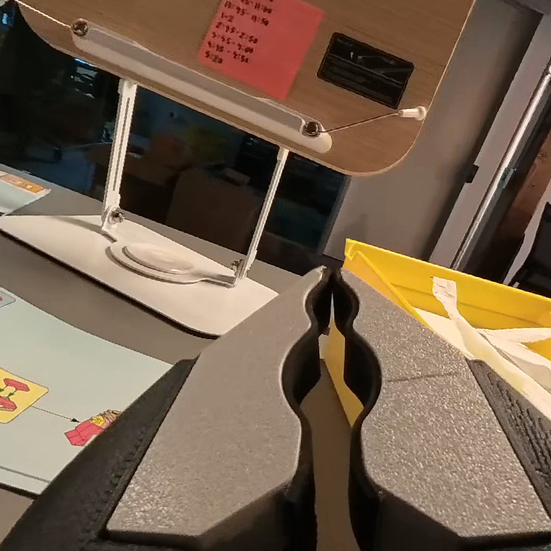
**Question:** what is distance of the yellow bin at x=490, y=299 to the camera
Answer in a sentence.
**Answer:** Relative to the camera, the yellow bin at x=490, y=299 sits at a depth of 15.5 inches.

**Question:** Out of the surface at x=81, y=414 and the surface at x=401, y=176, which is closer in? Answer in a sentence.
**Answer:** Comparing how far the surface at x=81, y=414 and the surface at x=401, y=176 are from the camera, the nearer is the surface at x=81, y=414.

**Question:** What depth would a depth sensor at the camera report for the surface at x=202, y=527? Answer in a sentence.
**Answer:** Measured from the camera, the surface at x=202, y=527 is 2.5 inches away.

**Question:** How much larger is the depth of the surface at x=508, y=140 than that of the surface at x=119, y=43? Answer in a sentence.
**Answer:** Depth-wise, the surface at x=508, y=140 exceeds the surface at x=119, y=43 by 138.8 inches.

